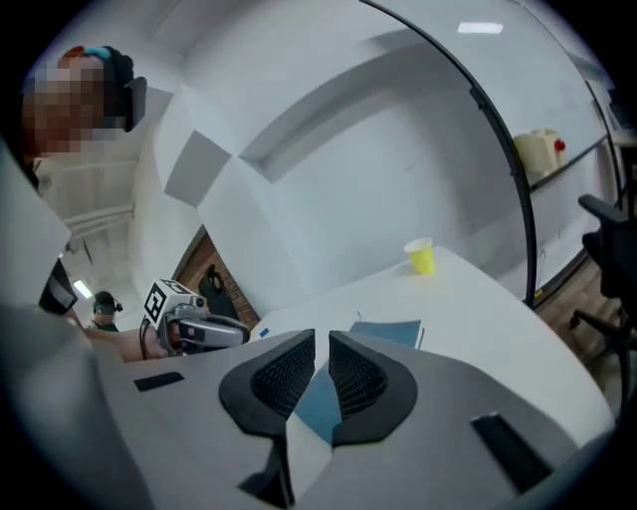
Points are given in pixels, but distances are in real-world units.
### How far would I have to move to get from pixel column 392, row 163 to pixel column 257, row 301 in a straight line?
787 millimetres.

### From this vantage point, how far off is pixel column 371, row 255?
609 millimetres.

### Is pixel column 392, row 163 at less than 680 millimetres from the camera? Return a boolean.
True

